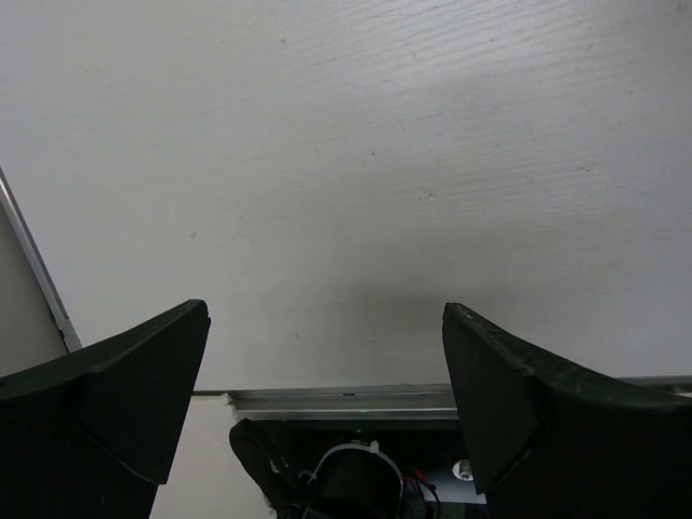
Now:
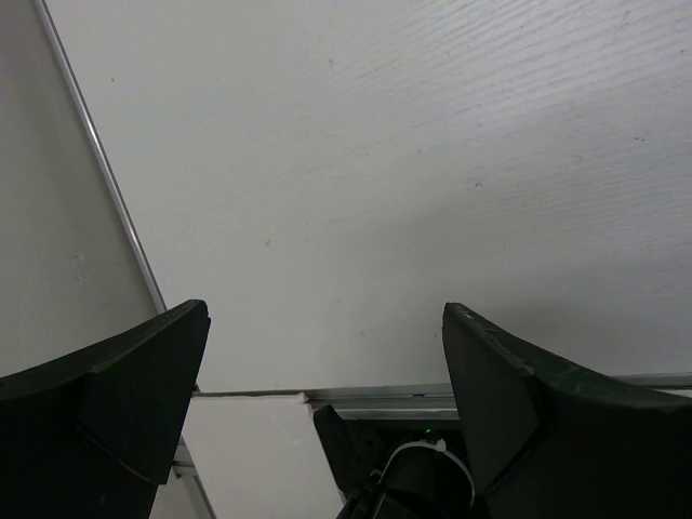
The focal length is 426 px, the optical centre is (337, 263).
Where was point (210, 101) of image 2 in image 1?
[126, 62]
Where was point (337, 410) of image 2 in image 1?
[263, 410]
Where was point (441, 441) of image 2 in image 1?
[375, 442]
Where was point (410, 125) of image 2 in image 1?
[366, 125]
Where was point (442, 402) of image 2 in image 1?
[373, 402]
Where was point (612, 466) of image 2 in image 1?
on the gripper
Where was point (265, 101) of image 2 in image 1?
[199, 73]
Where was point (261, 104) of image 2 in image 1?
[193, 76]
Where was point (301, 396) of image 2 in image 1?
[224, 397]
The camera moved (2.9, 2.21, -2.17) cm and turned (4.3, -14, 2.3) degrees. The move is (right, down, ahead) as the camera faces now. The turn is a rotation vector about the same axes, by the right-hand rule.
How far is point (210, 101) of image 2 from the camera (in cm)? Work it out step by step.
Match in image 1: (126, 62)
Lens distortion: small
Corrected for the turn = (126, 62) rotated by (-4.3, 14, -2.3) degrees = (242, 120)
Disparity in x = 242 − 210 = 32 px
Pixels from centre = 242 − 337 = -95 px
Depth = (focal length × move right − pixels from centre × move ahead) ÷ disparity = (426 × 2.9 − (-95) × (-2.17)) ÷ 32 = (1235.4 − 206.15) ÷ 32 = 1029.25 ÷ 32 = 32.2 cm
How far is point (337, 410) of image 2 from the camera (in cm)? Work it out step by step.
Match in image 1: (263, 410)
Lens distortion: small
Corrected for the turn = (263, 410) rotated by (-4.3, 14, -2.3) degrees = (374, 446)
Disparity in x = 374 − 337 = 37 px
Pixels from centre = 374 − 337 = 37 px
Depth = (focal length × move right − pixels from centre × move ahead) ÷ disparity = (426 × 2.9 − 37 × (-2.17)) ÷ 37 = (1235.4 − (-80.29)) ÷ 37 = 1315.69 ÷ 37 = 35.6 cm
